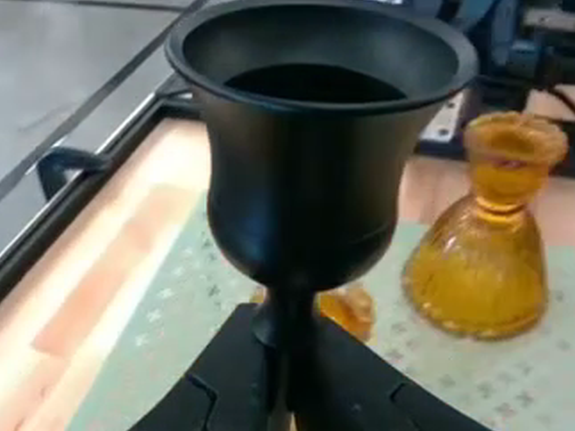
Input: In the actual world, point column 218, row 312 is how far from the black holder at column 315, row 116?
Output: 40.9cm
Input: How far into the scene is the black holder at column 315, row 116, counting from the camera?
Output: 6.9cm
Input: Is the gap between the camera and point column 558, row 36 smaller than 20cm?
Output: nope
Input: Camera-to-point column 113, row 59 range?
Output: 270.4cm
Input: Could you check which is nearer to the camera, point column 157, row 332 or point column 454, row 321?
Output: point column 454, row 321
